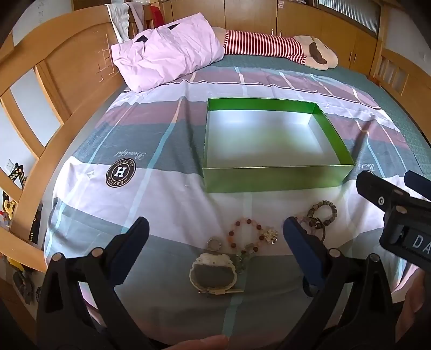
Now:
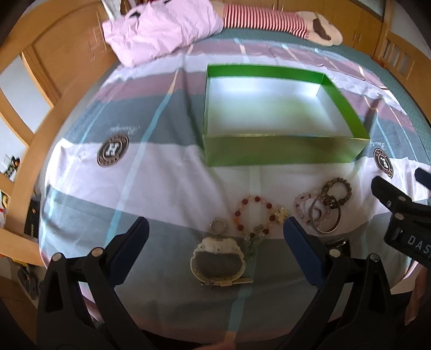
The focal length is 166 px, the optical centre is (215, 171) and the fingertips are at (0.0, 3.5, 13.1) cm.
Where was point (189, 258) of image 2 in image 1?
[188, 270]
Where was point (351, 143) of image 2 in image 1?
[338, 169]
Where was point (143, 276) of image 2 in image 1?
[147, 286]
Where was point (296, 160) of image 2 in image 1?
[286, 187]
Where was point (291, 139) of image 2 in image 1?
[281, 169]
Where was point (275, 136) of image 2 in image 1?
[267, 167]
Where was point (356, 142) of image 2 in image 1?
[342, 168]
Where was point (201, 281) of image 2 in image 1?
[199, 289]
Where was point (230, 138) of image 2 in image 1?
[226, 169]
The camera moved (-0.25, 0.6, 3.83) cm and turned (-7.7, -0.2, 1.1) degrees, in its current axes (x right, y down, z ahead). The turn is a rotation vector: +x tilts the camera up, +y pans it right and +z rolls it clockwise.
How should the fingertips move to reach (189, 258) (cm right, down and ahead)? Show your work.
In image 1: (188, 270)
Lens distortion: too large to triangulate
Depth ~ 19.1 cm
Right of the camera ~ -3.4 cm
Down from the camera ~ 11.2 cm
From the fingertips = (right, down, depth) - fingertips = (-3.4, 11.2, 19.1) - (0.0, 3.5, 13.1) = (-3.4, 7.7, 6.0) cm
Between the fingers? no
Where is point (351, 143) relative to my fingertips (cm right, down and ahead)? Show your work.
In image 1: (338, 169)
Lens distortion: too large to triangulate
Depth ~ 19.0 cm
Right of the camera ~ 21.2 cm
Down from the camera ~ -4.3 cm
From the fingertips = (right, down, depth) - fingertips = (21.2, -4.3, 19.0) - (0.0, 3.5, 13.1) = (21.2, -7.8, 5.9) cm
Between the fingers? no
